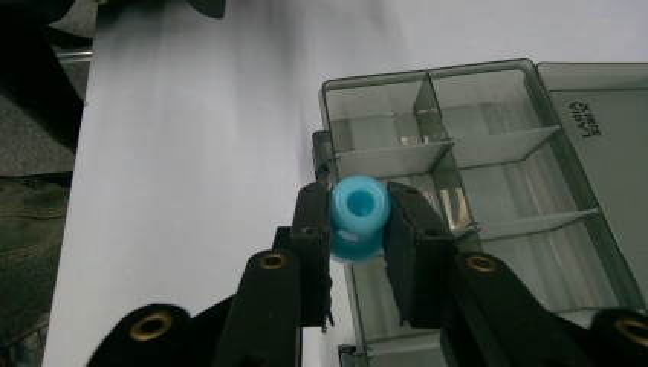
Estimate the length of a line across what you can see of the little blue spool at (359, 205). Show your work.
Real size ≈ 2.3 cm
Edge pixels: (359, 176), (359, 260)
Size in the image = 260 - 176 = 84 px
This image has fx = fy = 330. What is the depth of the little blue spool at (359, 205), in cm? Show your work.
Distance from the camera = focal length * real size / size in the image = 330 * 2.3 / 84 = 9.0 cm
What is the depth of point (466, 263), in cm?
6.3
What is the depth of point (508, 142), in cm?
19.1
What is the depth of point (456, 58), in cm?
25.3
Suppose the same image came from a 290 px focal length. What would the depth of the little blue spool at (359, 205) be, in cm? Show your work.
Distance from the camera = focal length * real size / size in the image = 290 * 2.3 / 84 = 7.9 cm
